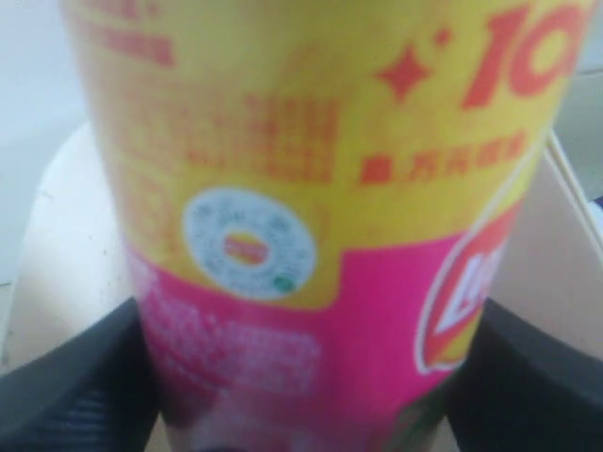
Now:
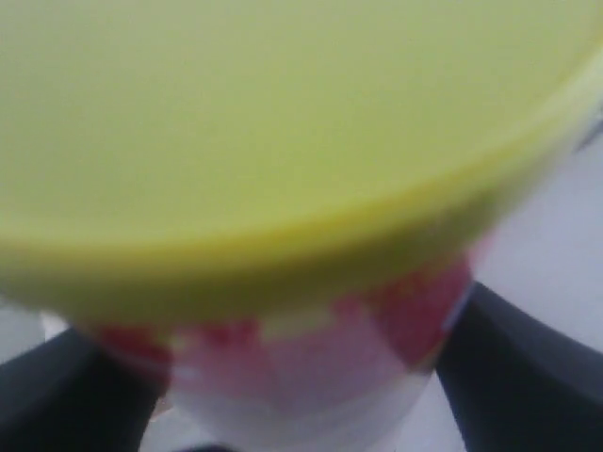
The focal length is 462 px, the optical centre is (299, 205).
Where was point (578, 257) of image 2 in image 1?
out of view
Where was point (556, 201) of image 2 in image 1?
out of view
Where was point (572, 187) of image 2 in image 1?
out of view
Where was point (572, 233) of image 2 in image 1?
out of view
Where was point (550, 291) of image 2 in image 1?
out of view
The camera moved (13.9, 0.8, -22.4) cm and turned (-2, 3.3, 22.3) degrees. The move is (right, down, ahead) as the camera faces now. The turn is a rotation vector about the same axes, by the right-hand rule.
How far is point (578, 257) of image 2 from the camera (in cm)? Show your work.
Same point in image 1: out of view, so can't triangulate
Estimated depth ≈ 41.9 cm
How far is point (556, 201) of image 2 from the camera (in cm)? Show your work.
Same point in image 1: out of view, so can't triangulate
Estimated depth ≈ 44.2 cm
